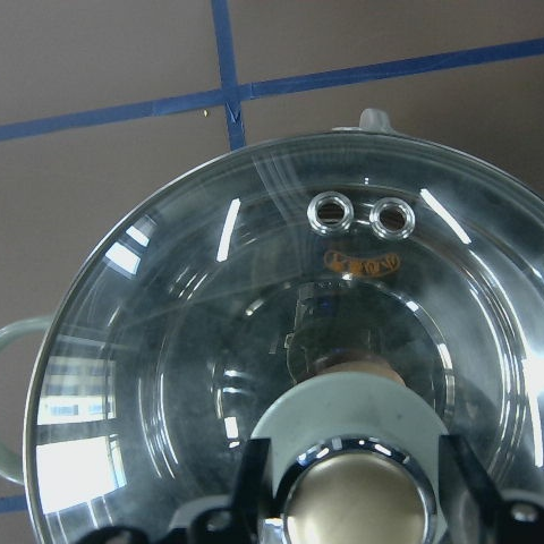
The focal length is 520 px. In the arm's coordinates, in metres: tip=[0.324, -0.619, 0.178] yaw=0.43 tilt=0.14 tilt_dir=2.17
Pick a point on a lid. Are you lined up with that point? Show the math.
Lid: at (390, 254)
Where the gripper would land: (356, 465)
Offset right in the picture ≈ 0.024 m
Offset up in the picture ≈ 0.072 m
Picture right, in the arm's axes = (cos(yaw), sin(yaw)) = (cos(0.43), sin(0.43)) = (0.909, 0.417)
Picture up, in the arm's axes = (-sin(yaw), cos(yaw)) = (-0.417, 0.909)
Move = offset right × picture right + offset up × picture up = 0.024 × (0.909, 0.417) + 0.072 × (-0.417, 0.909) = (-0.008, 0.075) m
New position = tip + move = (0.324, -0.619) + (-0.008, 0.075) = (0.316, -0.544) m
Length of the move = √((-0.008)² + 0.075²) = 0.075 m
Lined up (within 0.02 m)? 0.075 ≥ 0.02, so no
